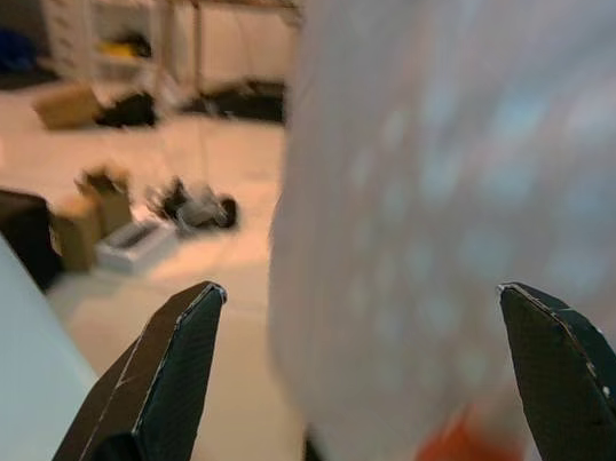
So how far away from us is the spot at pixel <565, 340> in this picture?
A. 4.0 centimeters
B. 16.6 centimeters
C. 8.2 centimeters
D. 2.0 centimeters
C. 8.2 centimeters
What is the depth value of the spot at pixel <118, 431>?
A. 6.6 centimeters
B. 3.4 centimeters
A. 6.6 centimeters
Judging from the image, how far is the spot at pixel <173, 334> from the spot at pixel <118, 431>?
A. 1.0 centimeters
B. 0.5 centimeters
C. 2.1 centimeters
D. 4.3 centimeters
C. 2.1 centimeters
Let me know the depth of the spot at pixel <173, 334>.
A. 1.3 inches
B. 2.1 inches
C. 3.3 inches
C. 3.3 inches
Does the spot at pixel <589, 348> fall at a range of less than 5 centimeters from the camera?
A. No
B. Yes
A. No
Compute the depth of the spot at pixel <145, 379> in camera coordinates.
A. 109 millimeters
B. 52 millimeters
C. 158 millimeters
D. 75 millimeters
D. 75 millimeters
